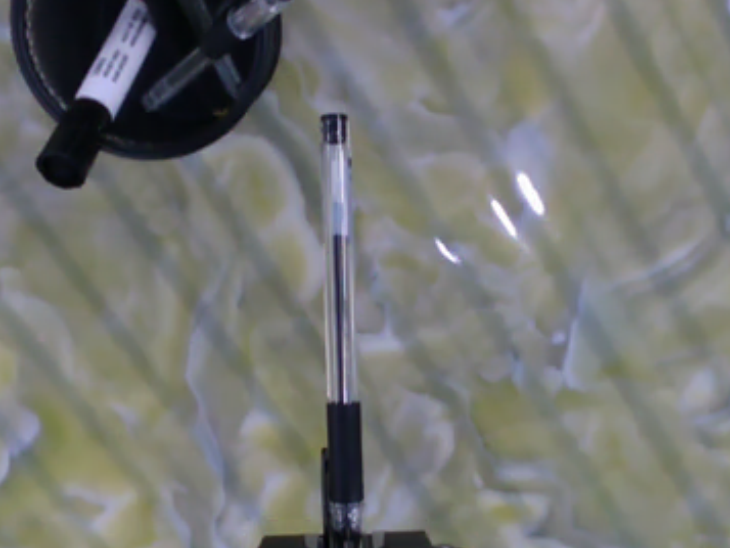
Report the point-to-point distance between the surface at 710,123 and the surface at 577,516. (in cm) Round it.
21
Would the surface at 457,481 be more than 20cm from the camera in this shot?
yes
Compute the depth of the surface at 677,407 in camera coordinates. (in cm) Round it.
47
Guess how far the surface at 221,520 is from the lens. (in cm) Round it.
48
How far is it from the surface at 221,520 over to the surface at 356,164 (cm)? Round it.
20
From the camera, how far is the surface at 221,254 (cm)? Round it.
45
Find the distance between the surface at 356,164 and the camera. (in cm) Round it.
44
